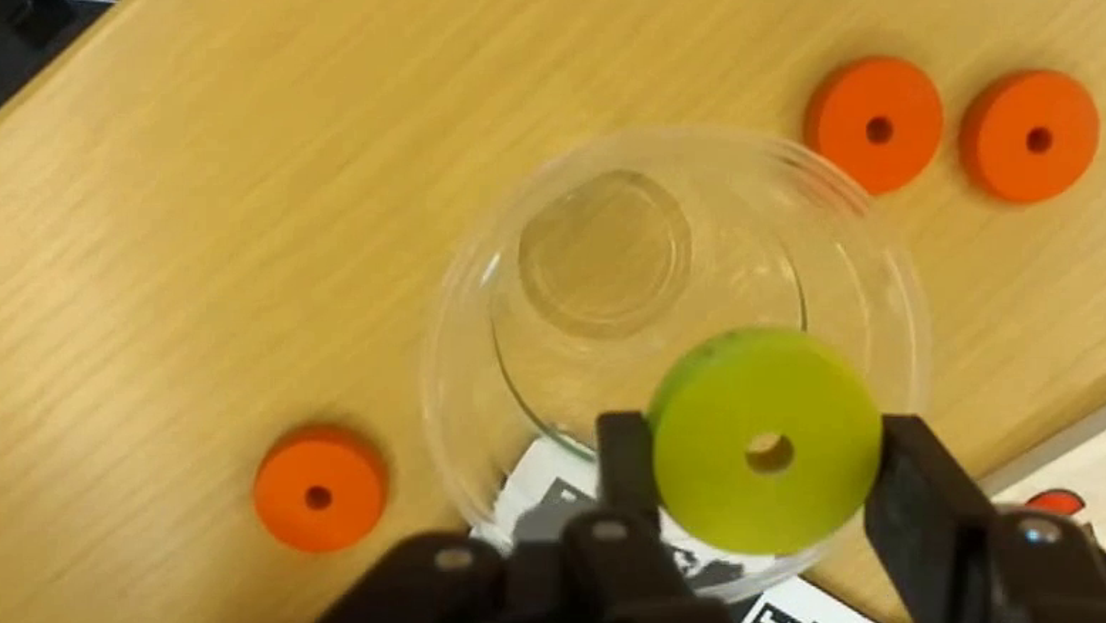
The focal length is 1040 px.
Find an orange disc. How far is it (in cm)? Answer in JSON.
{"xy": [1034, 117], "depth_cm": 28.7}
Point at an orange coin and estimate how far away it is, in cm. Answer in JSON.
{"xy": [320, 480], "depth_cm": 29.7}
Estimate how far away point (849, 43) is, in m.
0.286
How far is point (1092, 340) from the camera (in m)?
0.319
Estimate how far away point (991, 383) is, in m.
0.320
